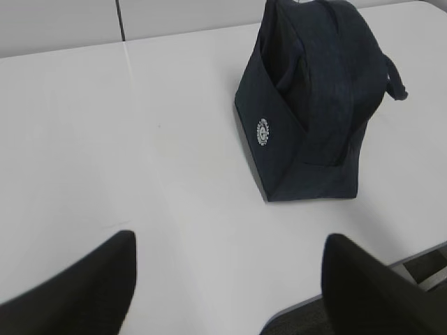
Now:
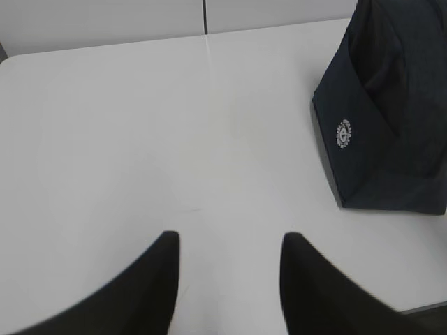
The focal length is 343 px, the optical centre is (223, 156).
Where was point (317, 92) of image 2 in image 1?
[238, 94]
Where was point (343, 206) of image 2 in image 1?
[269, 200]
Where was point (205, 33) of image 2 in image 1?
[123, 40]
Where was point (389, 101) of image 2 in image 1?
[298, 99]
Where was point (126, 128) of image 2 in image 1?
[42, 143]
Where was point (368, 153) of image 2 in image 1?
[284, 148]
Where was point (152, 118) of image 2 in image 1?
[71, 131]
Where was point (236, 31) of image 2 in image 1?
[155, 37]
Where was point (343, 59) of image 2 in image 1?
[256, 62]
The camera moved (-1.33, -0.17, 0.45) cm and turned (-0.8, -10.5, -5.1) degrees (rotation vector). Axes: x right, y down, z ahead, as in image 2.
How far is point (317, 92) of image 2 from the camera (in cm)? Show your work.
Same point in image 1: (238, 94)
Lens distortion: small
With the camera's turn undone = (238, 94) rotated by (0.8, 10.5, 5.1) degrees = (308, 92)
Shift in x = 308 - 317 = -9 px, too small to triangulate
Estimated depth: about 50.5 cm
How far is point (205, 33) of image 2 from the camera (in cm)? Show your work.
Same point in image 1: (123, 40)
Lens distortion: small
With the camera's turn undone = (123, 40) rotated by (0.8, 10.5, 5.1) degrees = (199, 33)
Shift in x = 199 - 205 = -6 px, too small to triangulate
Estimated depth: about 73.2 cm
